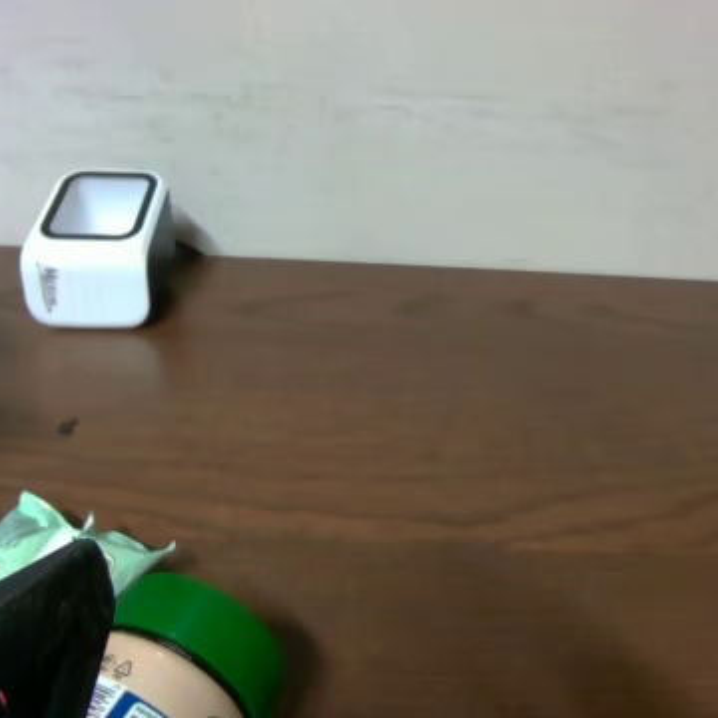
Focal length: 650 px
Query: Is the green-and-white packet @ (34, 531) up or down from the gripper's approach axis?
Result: down
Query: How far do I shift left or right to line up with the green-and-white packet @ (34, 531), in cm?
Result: left by 16.6 cm
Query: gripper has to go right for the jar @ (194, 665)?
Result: nope
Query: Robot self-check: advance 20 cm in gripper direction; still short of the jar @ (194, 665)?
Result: nope
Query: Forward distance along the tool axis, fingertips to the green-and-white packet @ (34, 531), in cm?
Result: 14.4 cm
